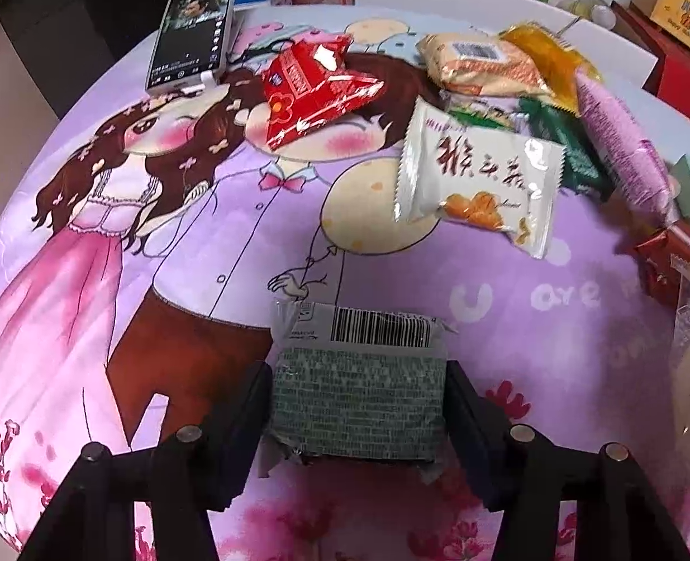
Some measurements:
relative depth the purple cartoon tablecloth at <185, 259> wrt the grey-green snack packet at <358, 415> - 69 millimetres
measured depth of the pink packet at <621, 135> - 131 millimetres
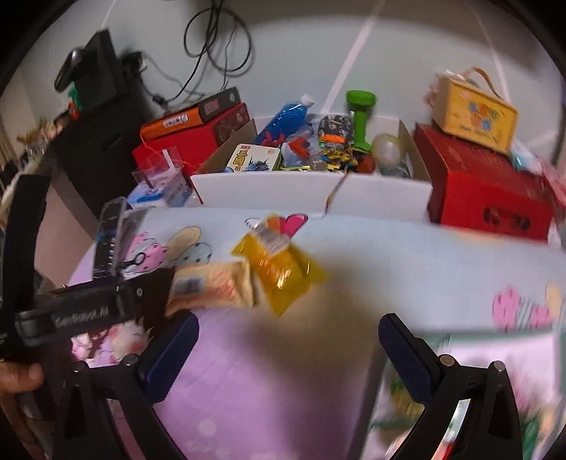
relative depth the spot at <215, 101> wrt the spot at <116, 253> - 127 millimetres
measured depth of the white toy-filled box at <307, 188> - 313 millimetres
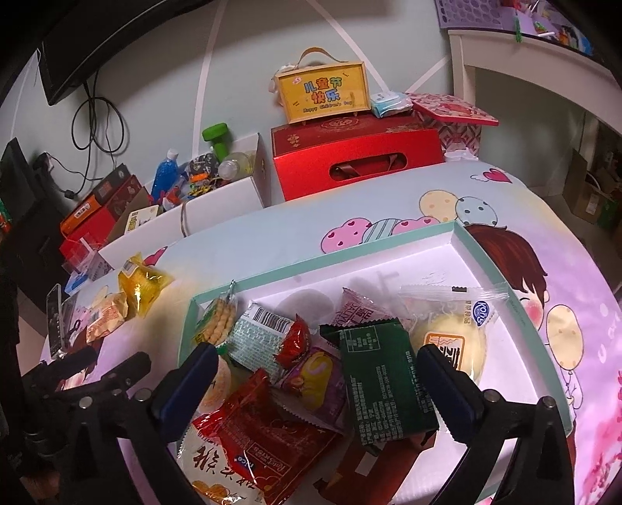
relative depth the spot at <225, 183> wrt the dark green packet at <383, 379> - 374 millimetres
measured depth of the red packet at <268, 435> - 118 millimetres
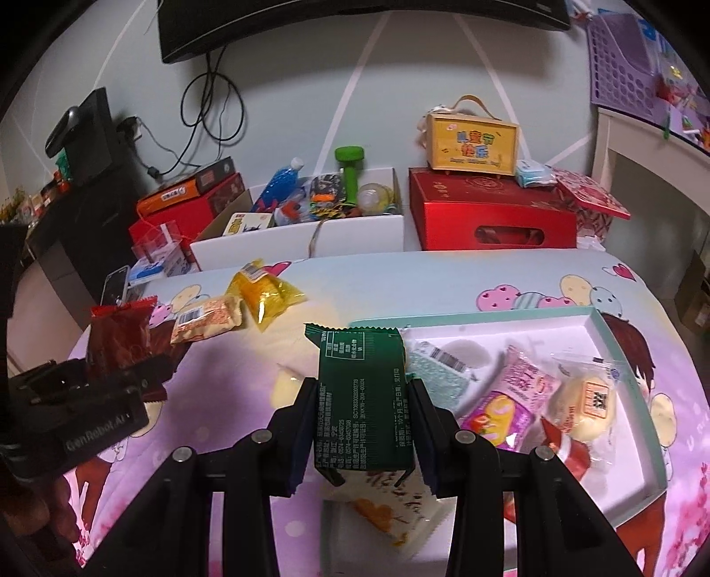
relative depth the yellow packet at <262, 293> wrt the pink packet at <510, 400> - 137 millimetres
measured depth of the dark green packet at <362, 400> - 111 millimetres
